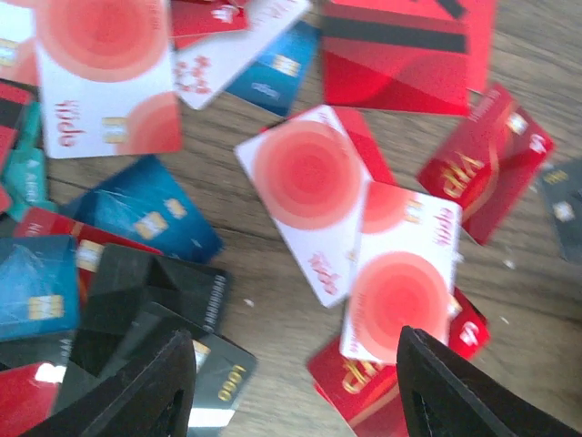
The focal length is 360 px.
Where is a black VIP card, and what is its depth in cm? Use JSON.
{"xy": [560, 182], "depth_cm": 20.9}
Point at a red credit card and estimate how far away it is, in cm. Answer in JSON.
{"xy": [29, 391], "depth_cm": 12.9}
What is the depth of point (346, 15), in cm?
18.7
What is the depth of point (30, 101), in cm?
14.6
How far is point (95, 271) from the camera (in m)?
0.14
